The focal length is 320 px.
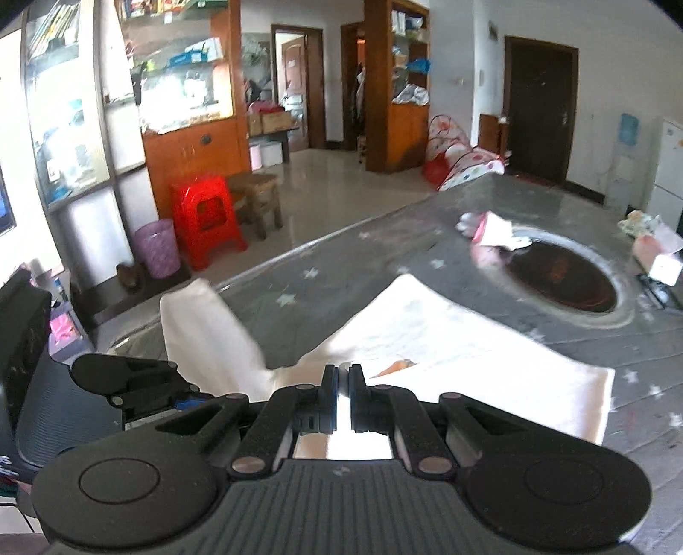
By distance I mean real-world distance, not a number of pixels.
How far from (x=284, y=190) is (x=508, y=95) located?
11.067 ft

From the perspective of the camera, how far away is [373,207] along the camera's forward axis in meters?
2.538

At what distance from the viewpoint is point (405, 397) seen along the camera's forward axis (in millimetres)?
89

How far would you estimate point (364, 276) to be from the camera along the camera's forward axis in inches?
16.72

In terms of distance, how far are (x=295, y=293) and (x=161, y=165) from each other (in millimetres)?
1790

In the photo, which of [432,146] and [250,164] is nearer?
[250,164]

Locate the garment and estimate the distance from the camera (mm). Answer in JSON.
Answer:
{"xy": [448, 342], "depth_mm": 308}

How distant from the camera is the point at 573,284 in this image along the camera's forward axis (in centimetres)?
40.6

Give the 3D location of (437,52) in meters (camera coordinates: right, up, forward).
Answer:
(1.166, 2.916, 2.863)

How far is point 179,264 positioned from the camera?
1.671m

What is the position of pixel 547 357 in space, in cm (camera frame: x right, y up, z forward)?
(21.8, -6.6, 27.9)

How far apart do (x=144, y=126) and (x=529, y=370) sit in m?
2.190

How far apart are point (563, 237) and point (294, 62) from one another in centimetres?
517.9

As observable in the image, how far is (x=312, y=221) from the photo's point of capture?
232.8 centimetres

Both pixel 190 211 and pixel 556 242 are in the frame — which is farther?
pixel 190 211

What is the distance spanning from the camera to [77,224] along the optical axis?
4.195 feet

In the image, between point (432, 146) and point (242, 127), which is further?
point (432, 146)

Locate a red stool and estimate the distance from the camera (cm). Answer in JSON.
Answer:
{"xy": [209, 218], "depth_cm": 174.0}

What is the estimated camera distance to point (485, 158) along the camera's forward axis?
264.6 centimetres
